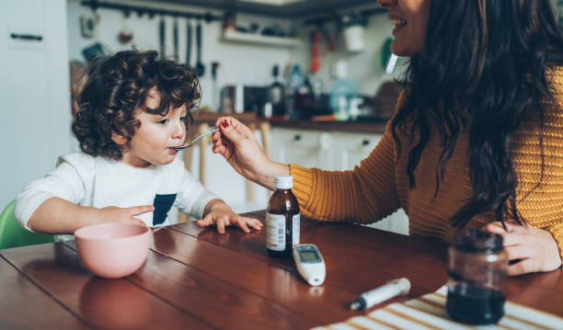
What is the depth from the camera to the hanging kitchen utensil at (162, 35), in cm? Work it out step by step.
Edges: (162, 18), (162, 56)
Physical span across the line of sight: about 26.6 cm
Apparent span = 56 - 18 = 38 px
Focal length: about 480 px
Distance = focal length * physical span / apparent span = 480 * 26.6 / 38 = 336.0 cm
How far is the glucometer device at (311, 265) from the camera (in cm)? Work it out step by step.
Edges: (303, 243), (317, 286)
Physical span across the line of sight: about 7.0 cm
Apparent span = sqrt((317 - 303)^2 + (286 - 243)^2) = 45 px
Distance = focal length * physical span / apparent span = 480 * 7.0 / 45 = 74.7 cm
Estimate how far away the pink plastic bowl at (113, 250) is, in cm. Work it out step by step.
Edges: (75, 243), (152, 243)
Physical span across the line of sight: about 12.0 cm
Apparent span = 152 - 75 = 77 px
Distance = focal length * physical span / apparent span = 480 * 12.0 / 77 = 74.8 cm
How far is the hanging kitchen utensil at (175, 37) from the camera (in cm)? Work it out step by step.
Edges: (175, 19), (176, 60)
Physical span across the line of sight: about 29.6 cm
Apparent span = sqrt((176 - 175)^2 + (60 - 19)^2) = 41 px
Distance = focal length * physical span / apparent span = 480 * 29.6 / 41 = 346.5 cm
